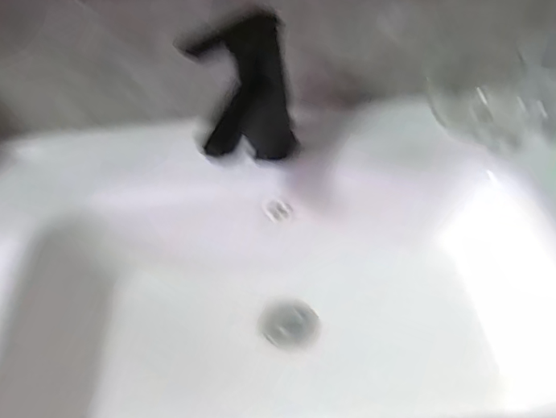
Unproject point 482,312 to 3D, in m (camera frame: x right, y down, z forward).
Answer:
(0.212, 0.107, 0.550)

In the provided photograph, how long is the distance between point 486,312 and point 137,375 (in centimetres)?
37.2

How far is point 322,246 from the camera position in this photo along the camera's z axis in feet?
2.025

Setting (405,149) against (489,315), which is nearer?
(489,315)

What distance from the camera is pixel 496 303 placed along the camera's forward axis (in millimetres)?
546

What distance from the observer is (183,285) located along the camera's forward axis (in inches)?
23.79

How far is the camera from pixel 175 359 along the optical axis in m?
0.584

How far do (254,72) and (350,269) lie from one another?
243mm

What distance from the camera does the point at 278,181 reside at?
2.053 ft

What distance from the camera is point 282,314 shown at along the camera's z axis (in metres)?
0.608

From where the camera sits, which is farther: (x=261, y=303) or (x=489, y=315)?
(x=261, y=303)

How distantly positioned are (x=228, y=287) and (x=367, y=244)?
167 millimetres

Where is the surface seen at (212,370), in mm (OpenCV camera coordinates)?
(-72, 177, 586)

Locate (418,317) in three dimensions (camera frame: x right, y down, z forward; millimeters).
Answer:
(152, 117, 574)

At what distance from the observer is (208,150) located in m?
0.498

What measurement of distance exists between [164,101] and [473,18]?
367 mm

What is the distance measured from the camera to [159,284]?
0.603m

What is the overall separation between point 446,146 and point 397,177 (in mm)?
65

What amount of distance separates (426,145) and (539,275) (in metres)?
0.187

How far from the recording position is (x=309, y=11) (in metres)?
0.602

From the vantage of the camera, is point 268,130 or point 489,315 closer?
point 489,315
